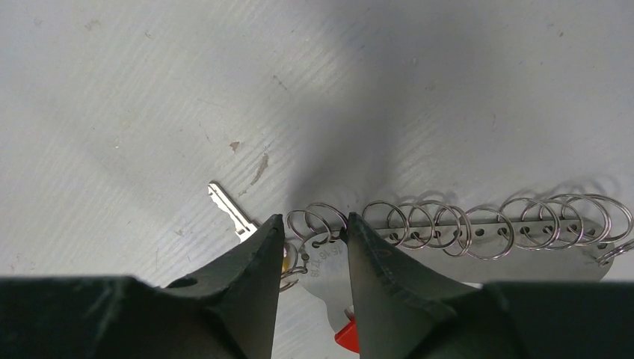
**Work out how far the spot at pixel (193, 191) is from the camera's viewpoint. (in cm)**
16.6

**Which is farther from the spot the photo was taken from, the spot at pixel (36, 223) or the spot at pixel (100, 16)?**
spot at pixel (36, 223)

**Length of the straight line joining the spot at pixel (36, 223) and the spot at pixel (100, 16) (cm)?**
12.6

